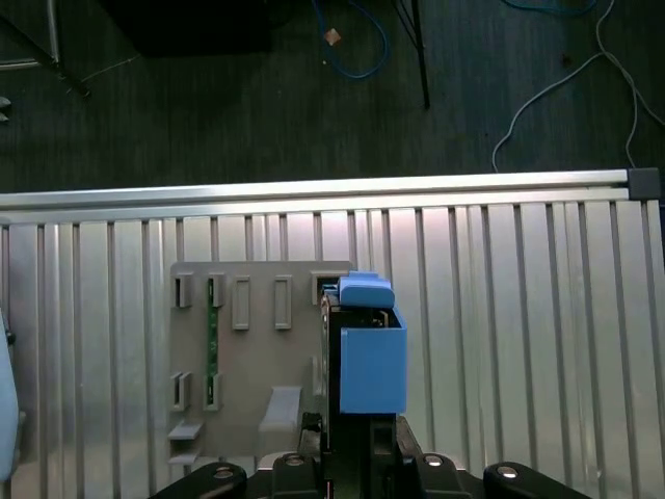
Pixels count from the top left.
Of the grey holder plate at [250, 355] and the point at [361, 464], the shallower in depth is the point at [361, 464].
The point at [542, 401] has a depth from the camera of 474 mm.
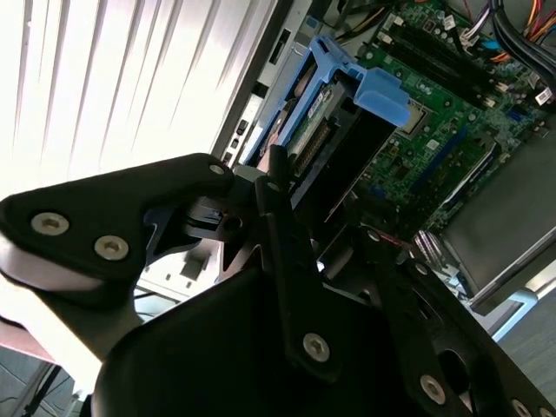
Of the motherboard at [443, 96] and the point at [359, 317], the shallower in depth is the point at [359, 317].
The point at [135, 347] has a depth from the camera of 58 mm.
